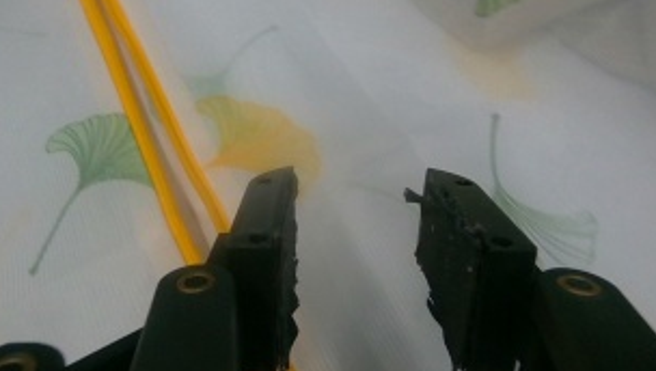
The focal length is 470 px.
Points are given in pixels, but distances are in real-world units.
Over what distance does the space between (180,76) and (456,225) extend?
5.30 inches

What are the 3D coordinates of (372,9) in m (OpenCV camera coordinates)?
(0.019, -0.075, 0.200)

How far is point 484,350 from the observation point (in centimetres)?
7.7

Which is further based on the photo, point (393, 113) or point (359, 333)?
point (393, 113)

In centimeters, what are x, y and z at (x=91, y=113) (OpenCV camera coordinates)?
(-8.8, -2.7, 17.2)

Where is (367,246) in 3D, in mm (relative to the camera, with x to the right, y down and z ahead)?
(13, 20, 153)

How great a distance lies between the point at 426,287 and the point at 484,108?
0.243 feet

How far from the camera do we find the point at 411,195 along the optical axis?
16.1cm

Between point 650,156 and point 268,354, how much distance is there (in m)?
0.162

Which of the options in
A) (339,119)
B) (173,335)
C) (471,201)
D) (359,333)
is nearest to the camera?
(173,335)

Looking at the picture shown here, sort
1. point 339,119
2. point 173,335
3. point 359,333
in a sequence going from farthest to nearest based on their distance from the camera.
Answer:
point 339,119 > point 359,333 > point 173,335

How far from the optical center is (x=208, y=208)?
0.513ft

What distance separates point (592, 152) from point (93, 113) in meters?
0.184

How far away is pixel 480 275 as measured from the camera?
7.5 cm

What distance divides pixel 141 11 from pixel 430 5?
4.83 inches

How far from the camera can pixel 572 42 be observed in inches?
7.57

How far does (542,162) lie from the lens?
0.169 metres

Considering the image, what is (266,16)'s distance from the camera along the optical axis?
197mm

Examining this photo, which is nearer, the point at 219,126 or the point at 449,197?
the point at 449,197

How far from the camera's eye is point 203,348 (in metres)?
0.057

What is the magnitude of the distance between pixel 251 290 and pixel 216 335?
0.052 ft

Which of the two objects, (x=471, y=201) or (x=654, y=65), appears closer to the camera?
(x=471, y=201)

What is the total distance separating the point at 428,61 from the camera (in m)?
0.188
